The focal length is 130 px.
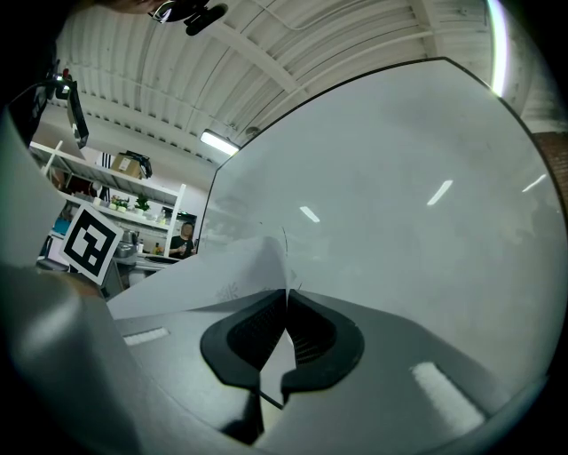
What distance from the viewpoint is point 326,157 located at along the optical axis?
0.257 metres

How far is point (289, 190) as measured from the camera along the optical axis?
298mm

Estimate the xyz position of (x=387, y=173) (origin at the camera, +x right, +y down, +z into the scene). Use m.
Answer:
(0.160, -0.081, 0.174)

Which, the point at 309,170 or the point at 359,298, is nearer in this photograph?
the point at 359,298

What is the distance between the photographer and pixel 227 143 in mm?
1370

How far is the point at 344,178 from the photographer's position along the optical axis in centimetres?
22.1

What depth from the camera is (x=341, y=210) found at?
0.695 feet

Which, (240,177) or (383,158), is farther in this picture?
(240,177)

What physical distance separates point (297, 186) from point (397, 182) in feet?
0.619

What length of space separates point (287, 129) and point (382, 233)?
0.411m

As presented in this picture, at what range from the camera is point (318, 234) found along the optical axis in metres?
0.228

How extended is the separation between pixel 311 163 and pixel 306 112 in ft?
0.740

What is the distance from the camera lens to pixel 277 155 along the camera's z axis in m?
0.369

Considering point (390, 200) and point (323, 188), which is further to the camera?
point (323, 188)

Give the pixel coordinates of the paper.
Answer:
(218, 275)

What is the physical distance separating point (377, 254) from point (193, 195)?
6070 mm

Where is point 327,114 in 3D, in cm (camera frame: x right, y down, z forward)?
(11.1, -29.2, 28.6)

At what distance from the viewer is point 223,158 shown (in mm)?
2134
